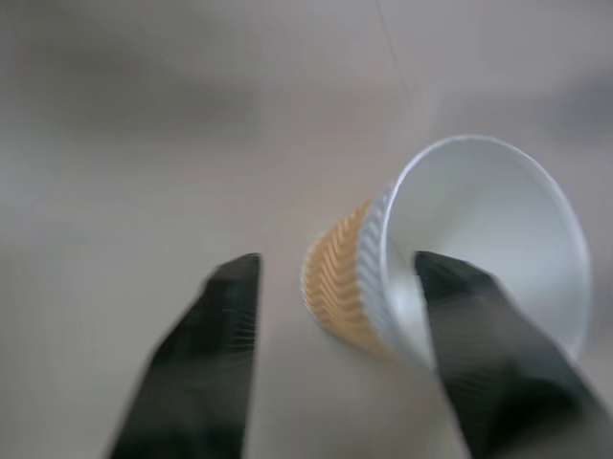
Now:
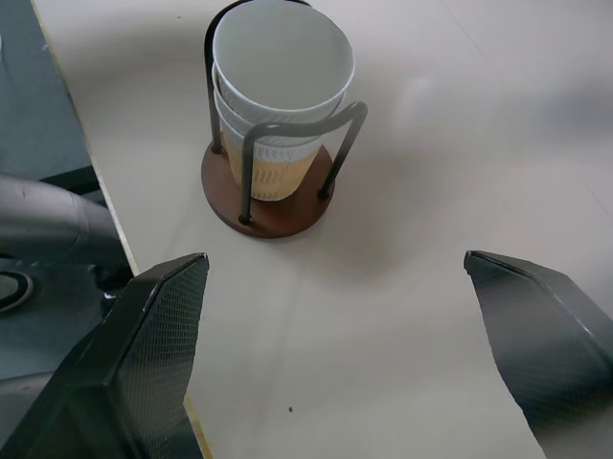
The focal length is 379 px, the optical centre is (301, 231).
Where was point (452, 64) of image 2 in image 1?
[340, 72]
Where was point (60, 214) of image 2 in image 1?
out of view
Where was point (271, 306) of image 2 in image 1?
out of view
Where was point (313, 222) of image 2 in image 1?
out of view
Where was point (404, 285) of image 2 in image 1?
out of view
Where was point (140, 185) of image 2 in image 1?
out of view
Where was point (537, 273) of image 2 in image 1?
on the gripper
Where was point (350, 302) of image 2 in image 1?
out of view
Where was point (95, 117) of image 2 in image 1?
out of view
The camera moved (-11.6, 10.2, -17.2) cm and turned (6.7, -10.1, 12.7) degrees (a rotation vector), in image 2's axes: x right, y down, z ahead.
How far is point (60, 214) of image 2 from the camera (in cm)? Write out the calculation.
Same point in image 1: out of view, so can't triangulate
Depth by eye ≈ 44.1 cm
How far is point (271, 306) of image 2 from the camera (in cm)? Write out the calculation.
Same point in image 1: out of view, so can't triangulate
Depth by eye ≈ 27.3 cm
